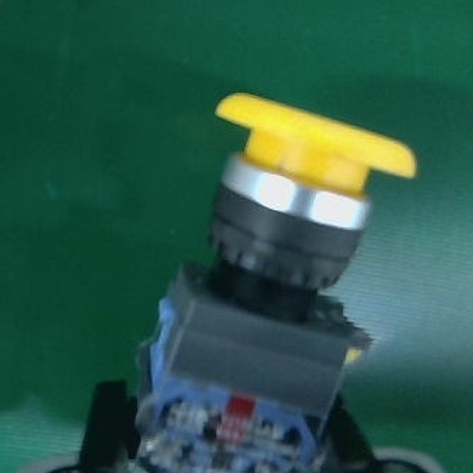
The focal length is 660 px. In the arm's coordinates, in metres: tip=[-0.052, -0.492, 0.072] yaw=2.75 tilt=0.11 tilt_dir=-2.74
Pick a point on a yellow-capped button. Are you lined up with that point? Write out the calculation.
Yellow-capped button: pixel (323, 152)
Going straight down, the gripper lands at: (212, 420)
Offset right in the image ≈ 0.016 m
Offset up in the image ≈ 0.064 m
Image right, in the arm's axes = (cos(yaw), sin(yaw)) = (cos(2.75), sin(2.75)) = (-0.924, 0.382)
Image up, in the arm's axes = (-sin(yaw), cos(yaw)) = (-0.382, -0.924)
Move = offset right × image right + offset up × image up = 0.016 × (-0.924, 0.382) + 0.064 × (-0.382, -0.924) = (-0.039, -0.053) m
Goal = tip + move = (-0.052, -0.492) + (-0.039, -0.053) = (-0.091, -0.545) m
Distance to move = √((-0.039)² + (-0.053)²) = 0.066 m
Lined up (within 0.02 m)? 0.066 ≥ 0.02, so no
